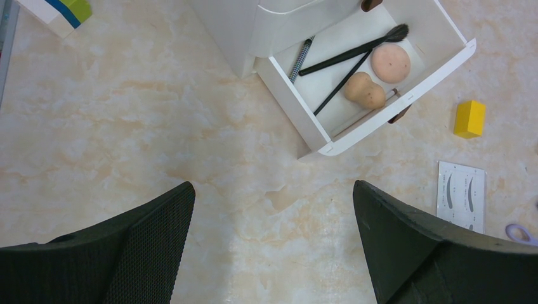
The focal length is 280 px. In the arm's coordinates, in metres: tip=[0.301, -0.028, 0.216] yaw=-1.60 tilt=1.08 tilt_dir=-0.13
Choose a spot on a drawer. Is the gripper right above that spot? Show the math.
Drawer: at (438, 47)
Going straight down, the gripper lands at: (242, 199)
Gap right in the image ≈ 0.263 m
Gap up in the image ≈ 0.211 m
Image right, in the arm's axes = (cos(yaw), sin(yaw)) = (cos(-1.60), sin(-1.60)) = (-0.029, -1.000)
Image up, in the arm's axes = (-sin(yaw), cos(yaw)) = (1.000, -0.029)
Move = gap right · image right + gap up · image up = 0.263 · (-0.029, -1.000) + 0.211 · (1.000, -0.029) = (0.203, -0.269) m
Target = tip + move = (0.301, -0.028) + (0.203, -0.269) = (0.504, -0.297) m
Distance to move = √(0.203² + (-0.269)²) = 0.337 m
Lined up (within 0.02 m)? 0.337 ≥ 0.02, so no
